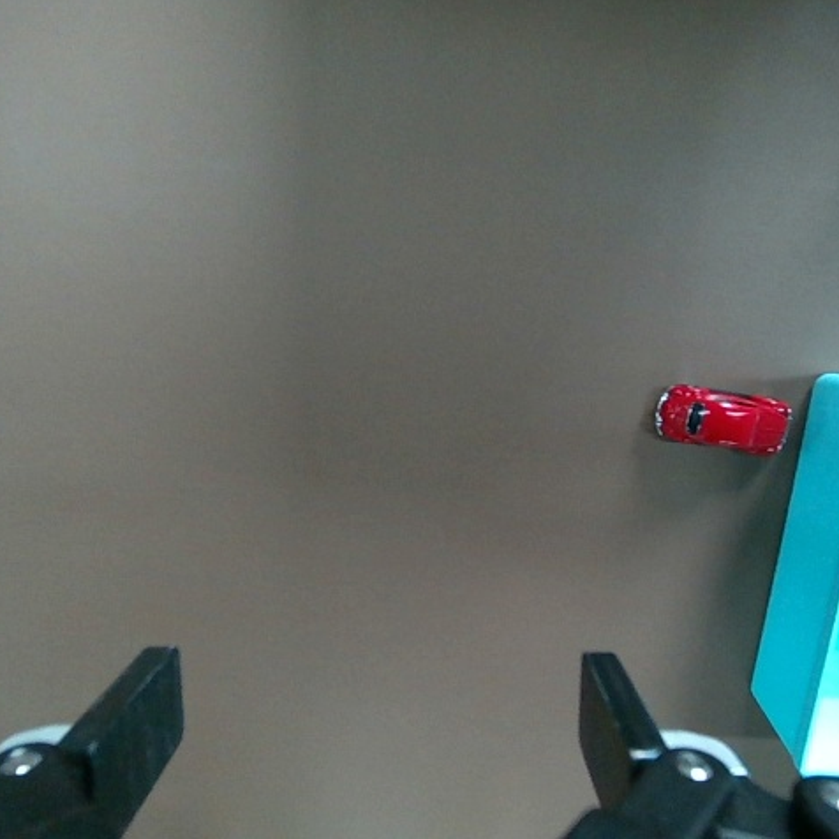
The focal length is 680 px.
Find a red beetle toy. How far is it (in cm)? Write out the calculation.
Position in the image: (693, 415)
Edge pixels: (656, 409), (786, 430)
Span in pixels = sqrt((786 - 656)**2 + (430 - 409)**2) = 132 px
True span ~ 9.3 cm
Depth = focal length * true span / span in pixels = 680 * 9.3 / 132 = 47.9 cm
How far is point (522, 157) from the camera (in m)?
0.479
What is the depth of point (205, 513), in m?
0.523
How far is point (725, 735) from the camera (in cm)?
57.7
